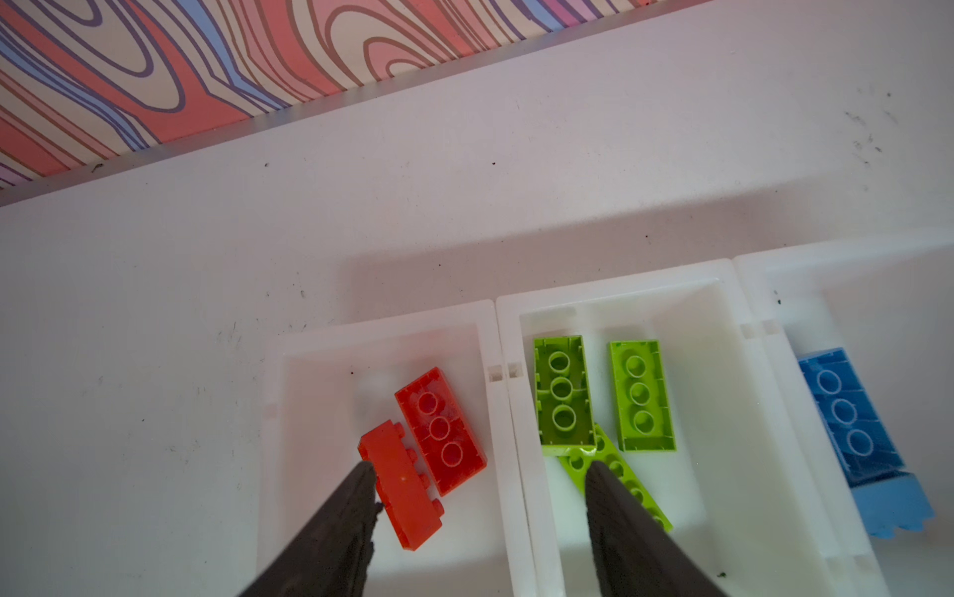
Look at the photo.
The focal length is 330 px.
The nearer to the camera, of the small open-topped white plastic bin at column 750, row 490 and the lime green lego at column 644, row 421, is the small open-topped white plastic bin.
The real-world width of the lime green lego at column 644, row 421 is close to 3 centimetres.
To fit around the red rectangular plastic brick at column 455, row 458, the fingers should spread 3 centimetres.
